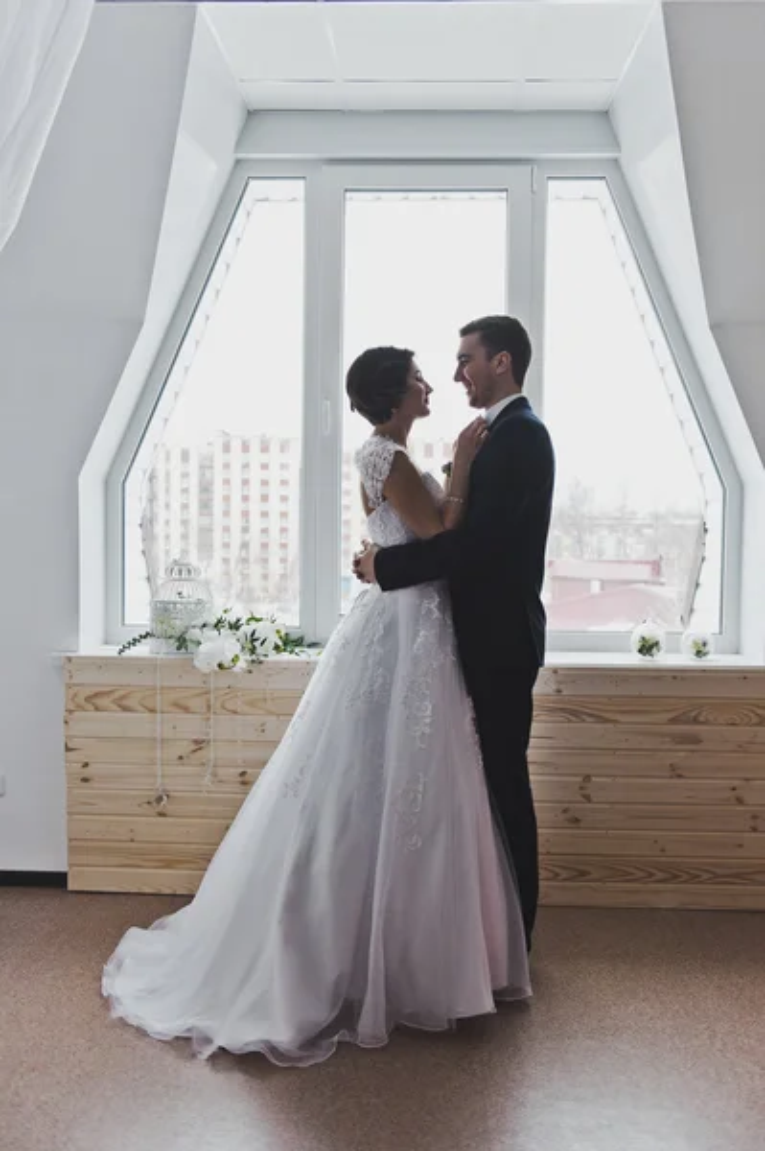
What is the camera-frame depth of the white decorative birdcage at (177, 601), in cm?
353.7
